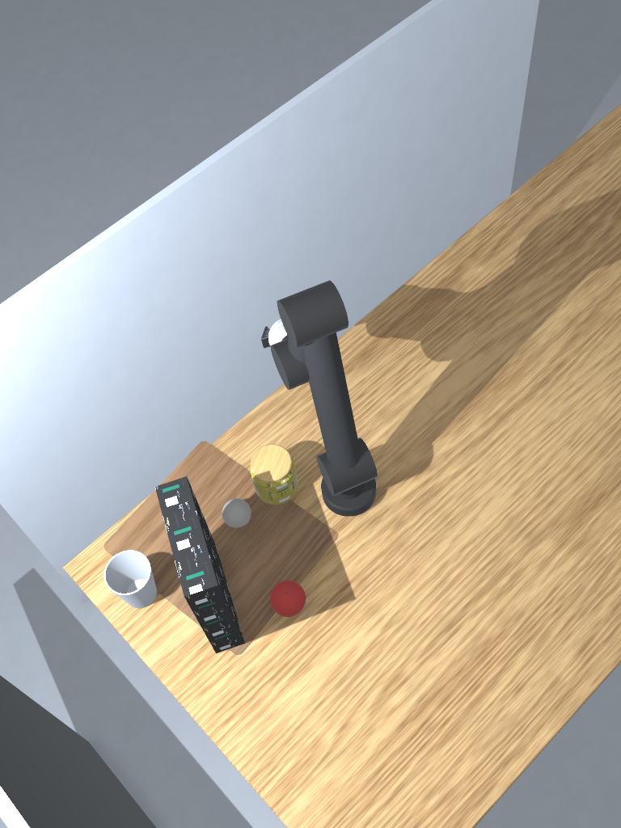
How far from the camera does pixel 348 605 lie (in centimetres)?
171.8

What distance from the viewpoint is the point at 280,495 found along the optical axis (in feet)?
5.89

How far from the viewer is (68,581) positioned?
8.295 ft

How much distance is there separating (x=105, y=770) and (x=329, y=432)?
3.960ft

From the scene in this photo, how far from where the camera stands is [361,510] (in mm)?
1797

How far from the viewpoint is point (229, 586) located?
1753mm

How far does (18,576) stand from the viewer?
2.73m

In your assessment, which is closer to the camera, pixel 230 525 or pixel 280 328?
pixel 280 328

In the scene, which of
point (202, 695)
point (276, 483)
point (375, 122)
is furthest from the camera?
point (375, 122)

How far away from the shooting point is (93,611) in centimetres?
265.2

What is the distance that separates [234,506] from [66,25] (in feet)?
10.19

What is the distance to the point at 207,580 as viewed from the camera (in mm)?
1442

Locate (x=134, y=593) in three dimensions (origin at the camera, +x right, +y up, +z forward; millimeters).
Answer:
(-314, -321, 1652)

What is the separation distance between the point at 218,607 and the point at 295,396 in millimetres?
585

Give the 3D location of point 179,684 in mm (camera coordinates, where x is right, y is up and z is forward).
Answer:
(-235, -487, 1666)

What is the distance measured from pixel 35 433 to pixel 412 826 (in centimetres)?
112.6

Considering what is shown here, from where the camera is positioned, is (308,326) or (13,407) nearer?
(308,326)
